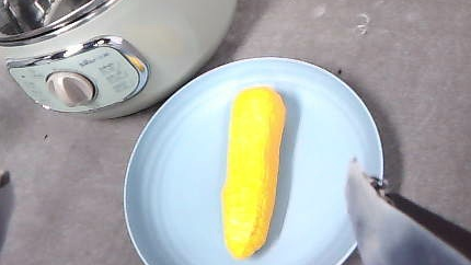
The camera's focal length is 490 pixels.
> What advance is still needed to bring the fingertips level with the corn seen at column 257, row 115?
About 8.7 inches.
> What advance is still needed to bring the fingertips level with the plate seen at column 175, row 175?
About 9.5 inches.
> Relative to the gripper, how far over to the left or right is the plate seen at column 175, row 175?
Left by 0.2 inches.
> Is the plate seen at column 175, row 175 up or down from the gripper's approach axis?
Down.
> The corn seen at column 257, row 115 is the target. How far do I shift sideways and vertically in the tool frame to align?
Right by 2.2 inches, down by 3.1 inches.
